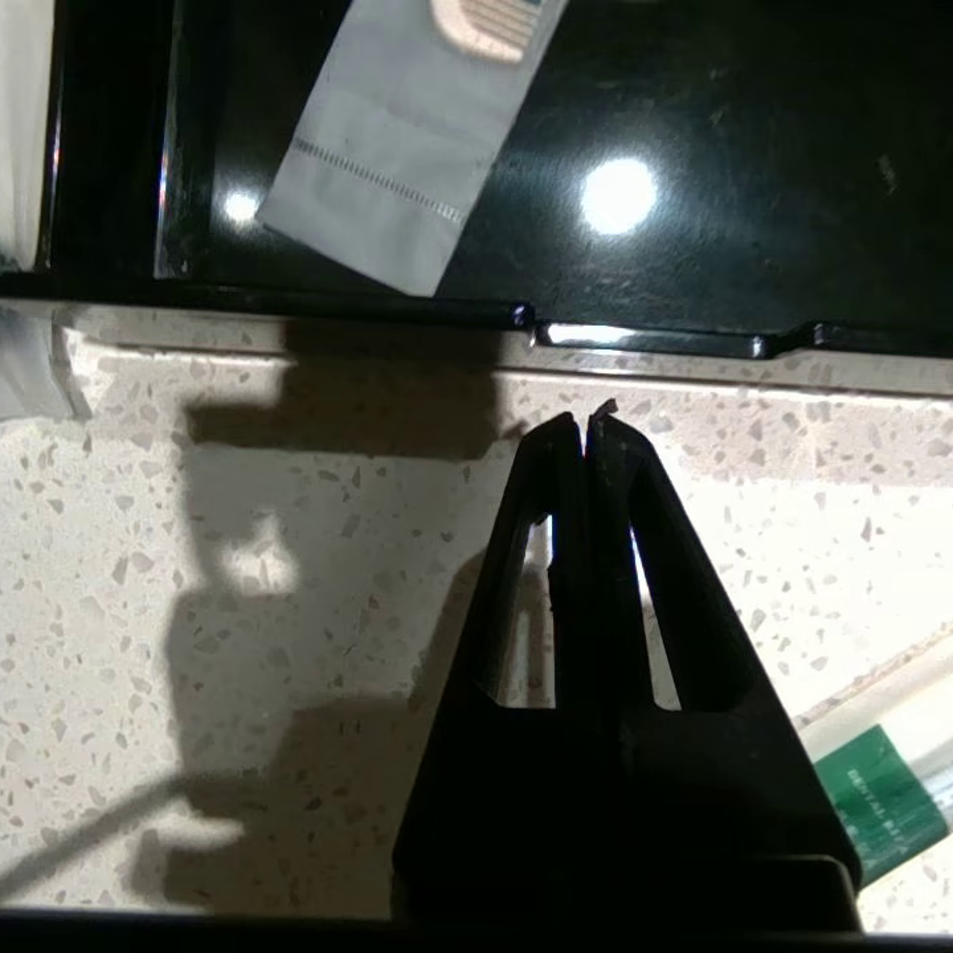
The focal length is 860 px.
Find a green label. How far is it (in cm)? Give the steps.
Position in the image: (884, 805)
Opposite edges: (840, 747), (908, 857)
Size in the image = sqrt((908 - 840)^2 + (857 - 747)^2) = 129 px
True size ≈ 2.5 cm
Depth = focal length * true size / size in the image = 860 * 2.5 / 129 = 16.7 cm
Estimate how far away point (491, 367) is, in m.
0.185
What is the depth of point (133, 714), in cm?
18.6
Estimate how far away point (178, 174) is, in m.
0.185
